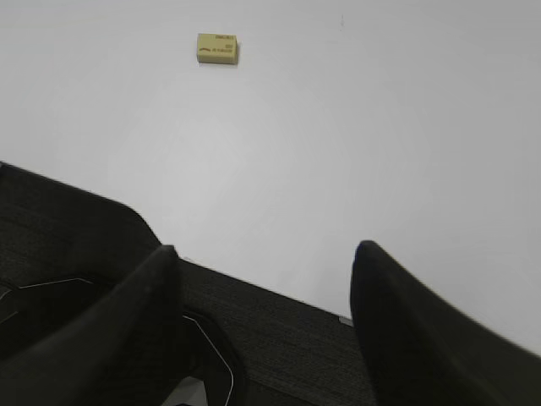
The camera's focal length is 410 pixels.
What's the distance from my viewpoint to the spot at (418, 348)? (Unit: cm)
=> 7.5 cm
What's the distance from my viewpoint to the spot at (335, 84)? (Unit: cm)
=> 34.3 cm
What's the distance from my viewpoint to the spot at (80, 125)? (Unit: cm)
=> 33.3 cm
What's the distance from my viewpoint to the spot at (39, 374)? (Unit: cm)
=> 6.3 cm
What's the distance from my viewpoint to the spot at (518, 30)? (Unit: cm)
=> 35.6 cm
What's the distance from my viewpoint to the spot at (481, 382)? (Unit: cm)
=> 5.9 cm
